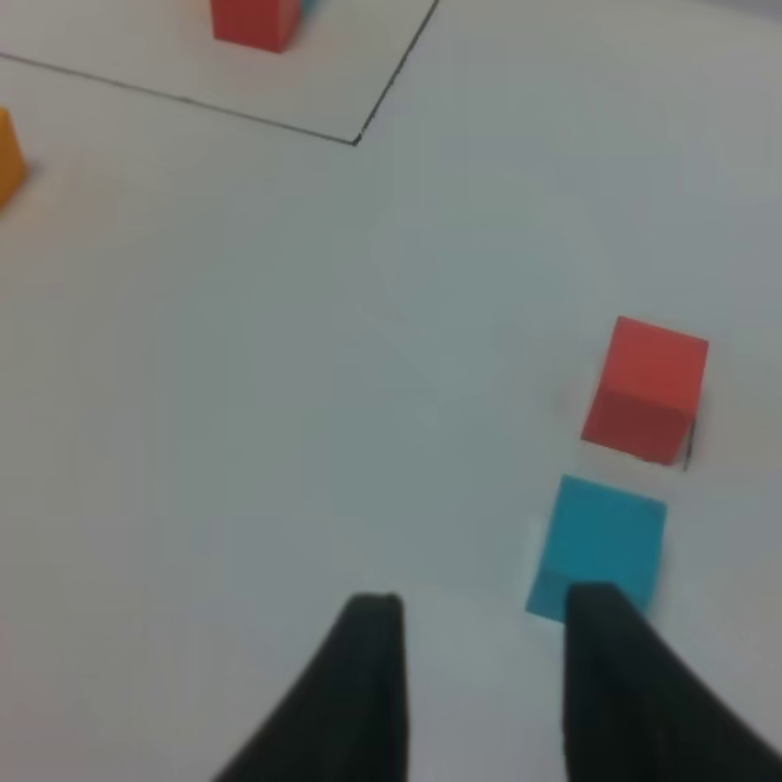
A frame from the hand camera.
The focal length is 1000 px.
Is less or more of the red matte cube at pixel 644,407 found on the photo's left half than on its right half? less
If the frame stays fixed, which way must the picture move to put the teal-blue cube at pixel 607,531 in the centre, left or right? left
